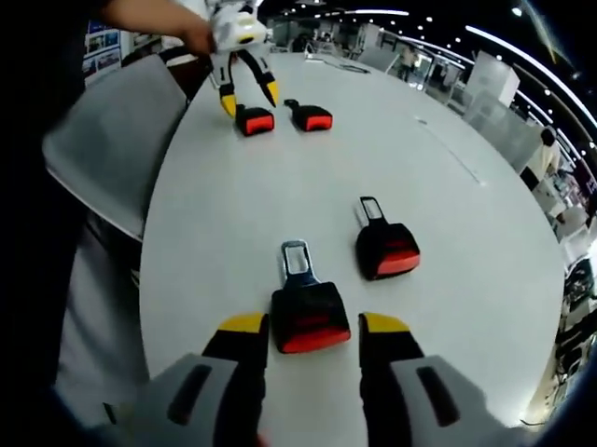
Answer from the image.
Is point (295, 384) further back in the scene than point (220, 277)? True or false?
False
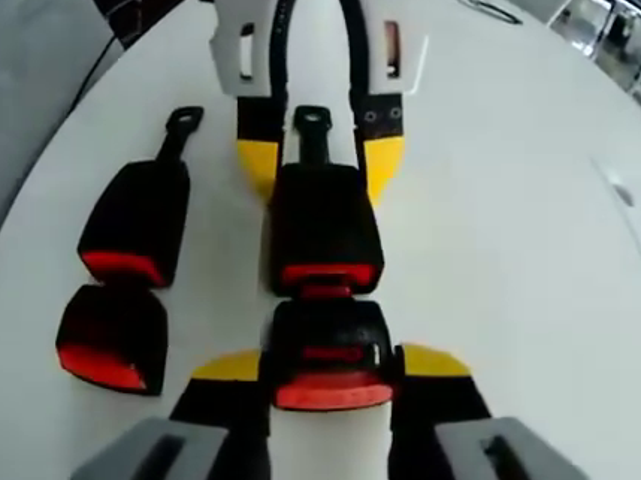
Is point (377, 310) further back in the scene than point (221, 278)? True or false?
False
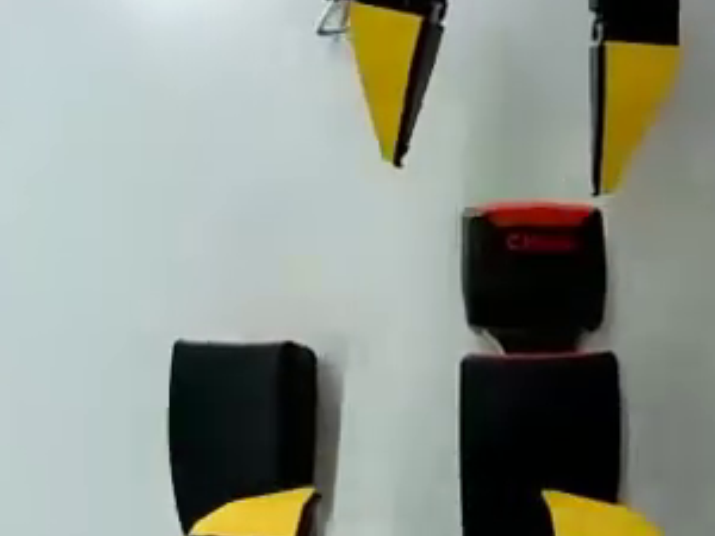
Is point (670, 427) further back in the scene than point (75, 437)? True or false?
False
